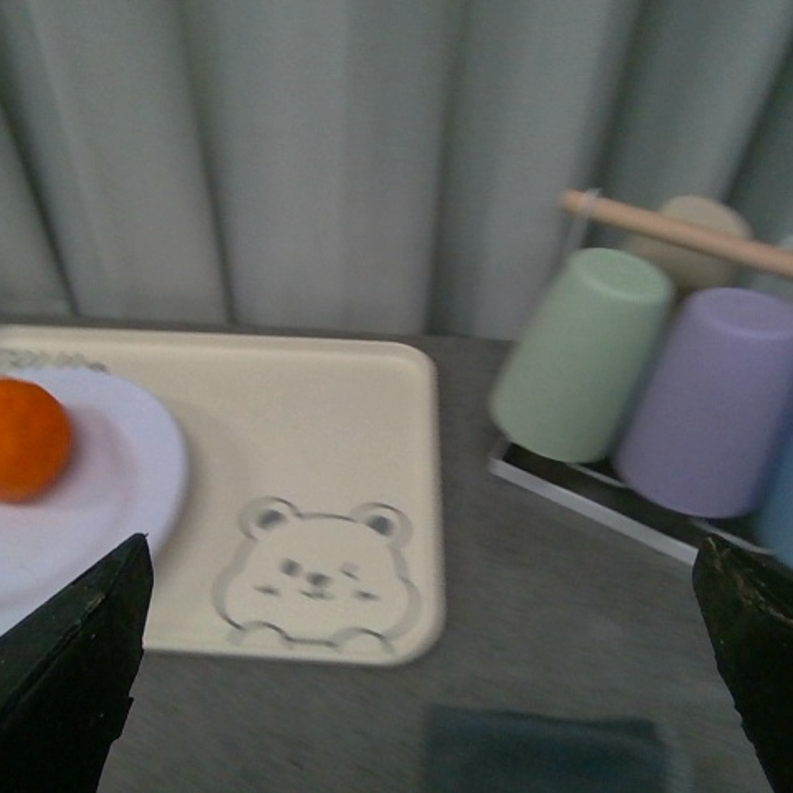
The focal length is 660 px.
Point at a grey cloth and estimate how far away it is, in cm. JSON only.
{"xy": [479, 750], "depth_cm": 31.5}
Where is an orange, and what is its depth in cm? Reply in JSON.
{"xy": [2, 445], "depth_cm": 39.8}
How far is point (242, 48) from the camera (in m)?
0.43
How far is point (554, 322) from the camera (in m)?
0.36
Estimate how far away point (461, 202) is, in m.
0.52
